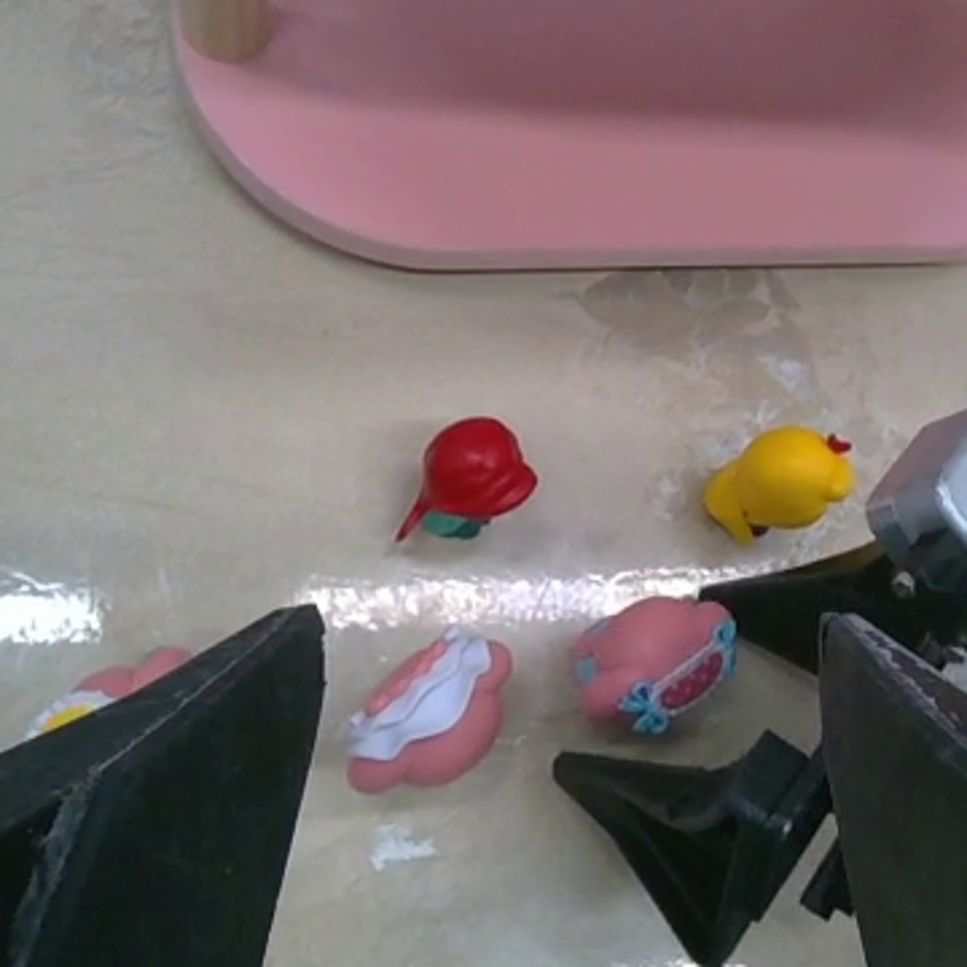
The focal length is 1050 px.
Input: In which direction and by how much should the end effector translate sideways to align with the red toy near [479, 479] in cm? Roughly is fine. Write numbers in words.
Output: Left four centimetres.
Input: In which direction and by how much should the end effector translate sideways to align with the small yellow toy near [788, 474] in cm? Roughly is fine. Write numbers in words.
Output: Right seven centimetres.
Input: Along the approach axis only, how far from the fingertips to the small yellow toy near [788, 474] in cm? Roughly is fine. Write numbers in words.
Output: Sixteen centimetres.
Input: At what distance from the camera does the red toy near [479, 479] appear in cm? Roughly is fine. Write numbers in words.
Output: Thirty-three centimetres.
